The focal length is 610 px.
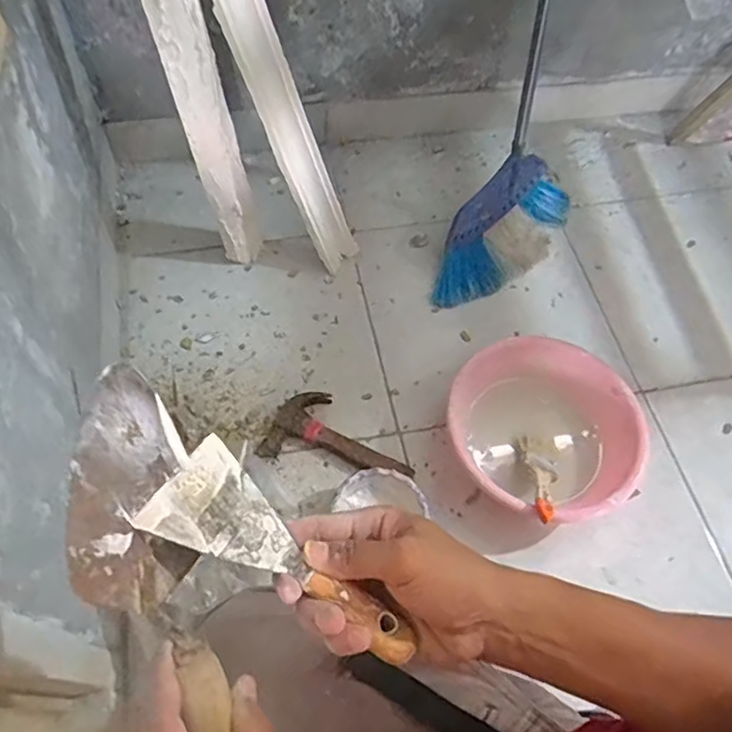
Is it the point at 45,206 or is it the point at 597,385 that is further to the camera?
the point at 597,385

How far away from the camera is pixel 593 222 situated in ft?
3.808

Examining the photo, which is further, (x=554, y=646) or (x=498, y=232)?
(x=498, y=232)

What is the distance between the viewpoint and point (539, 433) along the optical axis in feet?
2.861

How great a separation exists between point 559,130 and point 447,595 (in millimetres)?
1117

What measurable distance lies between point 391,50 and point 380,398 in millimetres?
618

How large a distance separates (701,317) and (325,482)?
0.738 meters

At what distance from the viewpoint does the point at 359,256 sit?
106.9cm

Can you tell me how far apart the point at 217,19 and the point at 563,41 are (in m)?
0.677

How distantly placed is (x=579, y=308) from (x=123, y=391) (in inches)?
34.87

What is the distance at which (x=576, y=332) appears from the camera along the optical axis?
3.391ft

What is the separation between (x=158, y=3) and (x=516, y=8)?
2.040 ft

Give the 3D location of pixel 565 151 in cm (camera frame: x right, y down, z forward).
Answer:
(40.0, -43.0, 121.4)

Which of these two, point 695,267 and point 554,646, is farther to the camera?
point 695,267

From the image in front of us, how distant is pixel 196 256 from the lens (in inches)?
41.56

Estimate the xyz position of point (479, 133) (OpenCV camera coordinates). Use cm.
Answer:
(23.3, -47.6, 123.9)

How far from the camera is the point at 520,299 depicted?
1.059 m

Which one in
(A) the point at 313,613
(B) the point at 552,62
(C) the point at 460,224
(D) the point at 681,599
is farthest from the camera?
(B) the point at 552,62

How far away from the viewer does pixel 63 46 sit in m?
0.865

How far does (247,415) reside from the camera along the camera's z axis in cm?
91.4

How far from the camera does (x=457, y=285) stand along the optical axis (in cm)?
104.4

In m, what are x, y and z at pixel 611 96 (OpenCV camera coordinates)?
(0.509, -0.559, 1.255)

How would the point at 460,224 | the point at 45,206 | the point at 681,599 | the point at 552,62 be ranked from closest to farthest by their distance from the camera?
1. the point at 45,206
2. the point at 681,599
3. the point at 460,224
4. the point at 552,62
